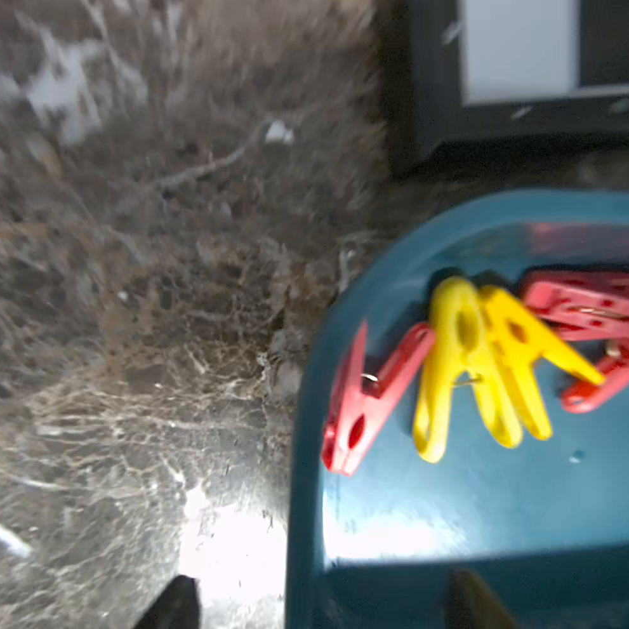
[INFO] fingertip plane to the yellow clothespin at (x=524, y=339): 7.0 centimetres.
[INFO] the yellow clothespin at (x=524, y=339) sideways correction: Right: 7.1 centimetres.
